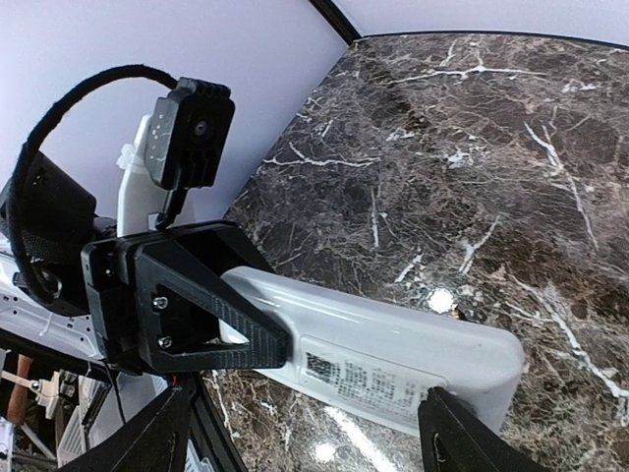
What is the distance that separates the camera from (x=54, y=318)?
0.374m

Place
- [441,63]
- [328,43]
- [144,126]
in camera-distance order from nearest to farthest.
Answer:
[144,126] < [441,63] < [328,43]

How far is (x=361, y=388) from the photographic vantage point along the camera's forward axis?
0.110 metres

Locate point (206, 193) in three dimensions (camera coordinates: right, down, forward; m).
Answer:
(-0.204, -0.090, 0.677)

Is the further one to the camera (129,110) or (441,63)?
(129,110)

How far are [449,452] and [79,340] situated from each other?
502 millimetres

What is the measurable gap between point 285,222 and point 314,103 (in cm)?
27.2

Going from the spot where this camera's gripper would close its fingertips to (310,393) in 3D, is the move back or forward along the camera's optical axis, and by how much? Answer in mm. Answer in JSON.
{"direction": "forward", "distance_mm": 33}

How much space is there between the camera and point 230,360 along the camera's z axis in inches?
5.35

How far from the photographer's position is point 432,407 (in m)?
0.085

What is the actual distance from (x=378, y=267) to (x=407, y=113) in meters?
0.235

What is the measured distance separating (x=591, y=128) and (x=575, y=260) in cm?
15.1

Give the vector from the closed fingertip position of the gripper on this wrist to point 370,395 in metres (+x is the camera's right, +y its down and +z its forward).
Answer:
(0.022, 0.004, 0.014)

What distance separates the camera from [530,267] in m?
0.256

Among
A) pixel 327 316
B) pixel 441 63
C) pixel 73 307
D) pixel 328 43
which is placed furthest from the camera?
pixel 328 43

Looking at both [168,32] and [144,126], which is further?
[168,32]

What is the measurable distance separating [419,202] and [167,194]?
29.1 cm

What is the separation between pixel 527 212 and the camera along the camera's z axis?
0.278m

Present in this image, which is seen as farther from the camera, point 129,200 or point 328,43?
point 328,43

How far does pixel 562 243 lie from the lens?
9.54 inches

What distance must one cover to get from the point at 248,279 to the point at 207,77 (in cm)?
57.6

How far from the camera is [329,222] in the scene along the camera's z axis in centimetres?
45.6

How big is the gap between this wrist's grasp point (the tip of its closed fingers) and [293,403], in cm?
30.2

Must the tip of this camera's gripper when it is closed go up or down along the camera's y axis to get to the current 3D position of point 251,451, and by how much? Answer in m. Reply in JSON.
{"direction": "down", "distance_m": 0.219}

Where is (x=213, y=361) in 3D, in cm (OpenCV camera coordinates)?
(-4.1, 5.5, 14.0)

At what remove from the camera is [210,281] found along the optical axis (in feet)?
0.452

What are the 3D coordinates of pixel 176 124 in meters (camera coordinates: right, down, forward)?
(-0.057, -0.050, 0.136)
